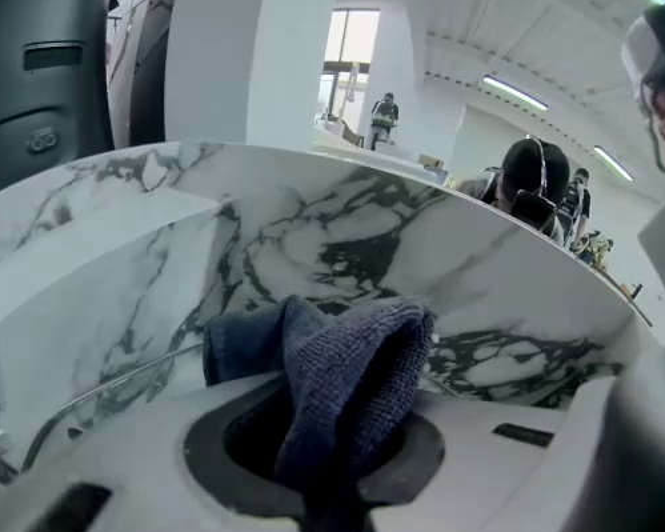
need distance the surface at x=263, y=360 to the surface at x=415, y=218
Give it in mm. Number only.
115
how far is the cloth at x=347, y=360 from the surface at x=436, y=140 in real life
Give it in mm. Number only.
5198
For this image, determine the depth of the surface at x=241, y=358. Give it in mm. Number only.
98
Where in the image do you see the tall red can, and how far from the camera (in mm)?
not in this picture
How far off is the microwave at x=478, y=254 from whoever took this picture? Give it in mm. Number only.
microwave not found
